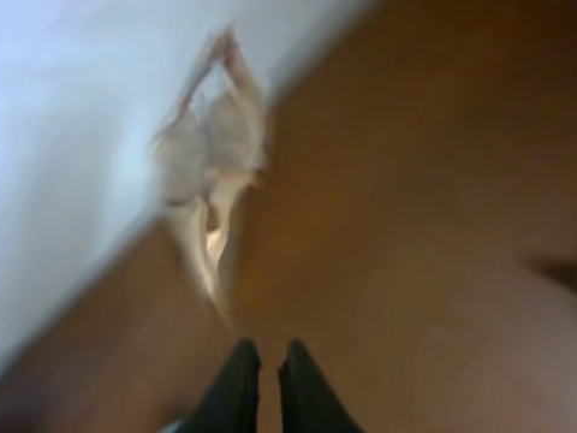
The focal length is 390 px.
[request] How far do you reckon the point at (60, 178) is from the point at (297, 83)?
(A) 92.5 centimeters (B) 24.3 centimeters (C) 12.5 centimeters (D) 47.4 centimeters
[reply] (B) 24.3 centimeters
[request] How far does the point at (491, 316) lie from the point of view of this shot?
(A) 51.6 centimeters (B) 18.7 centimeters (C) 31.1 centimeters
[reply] (C) 31.1 centimeters
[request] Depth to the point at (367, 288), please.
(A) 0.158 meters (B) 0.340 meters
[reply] (B) 0.340 meters
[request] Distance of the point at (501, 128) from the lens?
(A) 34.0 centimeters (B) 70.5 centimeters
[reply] (A) 34.0 centimeters
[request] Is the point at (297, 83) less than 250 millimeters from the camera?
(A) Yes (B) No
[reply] (B) No
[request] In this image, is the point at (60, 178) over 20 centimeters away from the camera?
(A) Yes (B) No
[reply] (A) Yes
